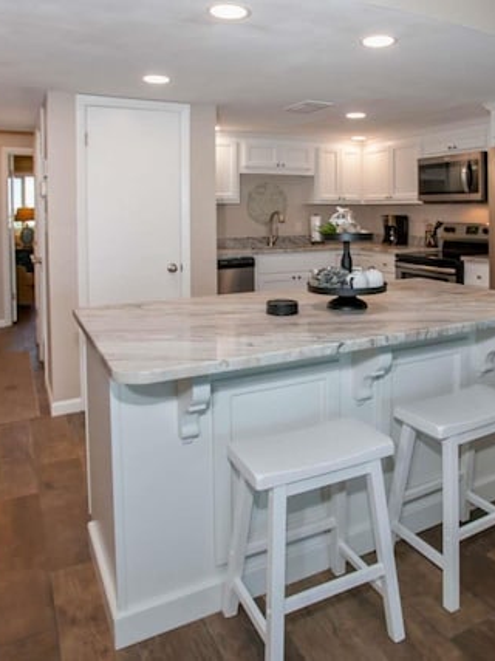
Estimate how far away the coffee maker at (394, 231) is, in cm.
659.8
